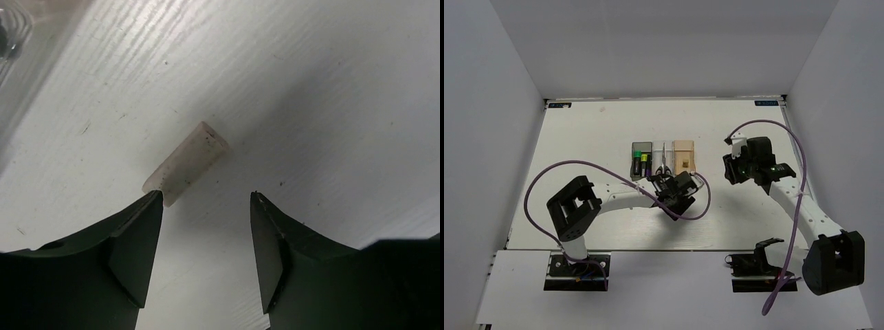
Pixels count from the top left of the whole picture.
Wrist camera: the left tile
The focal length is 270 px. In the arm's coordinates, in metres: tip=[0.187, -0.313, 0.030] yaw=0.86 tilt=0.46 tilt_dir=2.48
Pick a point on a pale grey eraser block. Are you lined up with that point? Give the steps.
Pale grey eraser block: pixel (185, 163)
Going straight down, the gripper lands at: (207, 181)
Offset right in the image ≈ -0.012 m
Offset up in the image ≈ 0.017 m
Image right, in the arm's axes = (cos(yaw), sin(yaw)) = (cos(0.86), sin(0.86)) = (0.652, 0.758)
Image up, in the arm's axes = (-sin(yaw), cos(yaw)) = (-0.758, 0.652)
Move = offset right · image right + offset up · image up = -0.012 · (0.652, 0.758) + 0.017 · (-0.758, 0.652) = (-0.021, 0.002) m
New position = tip + move = (0.187, -0.313) + (-0.021, 0.002) = (0.166, -0.311) m
Length of the move = √((-0.021)² + 0.002²) = 0.021 m
Lined up (within 0.02 m)? 0.021 ≥ 0.02, so no
